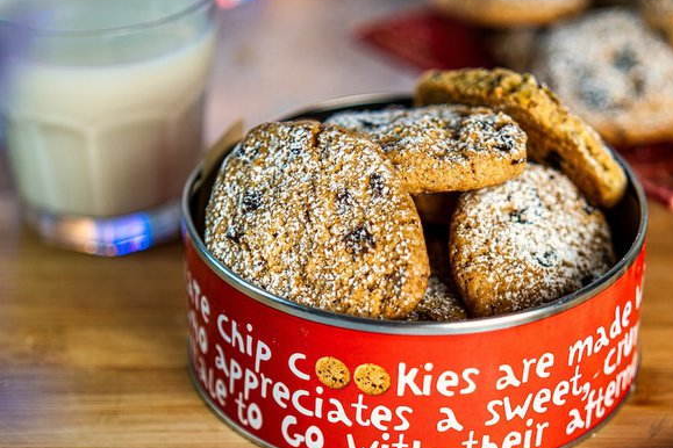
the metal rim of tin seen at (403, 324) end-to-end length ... 5 inches.
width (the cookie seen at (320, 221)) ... 3 inches.
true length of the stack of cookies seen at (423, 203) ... 5 inches.
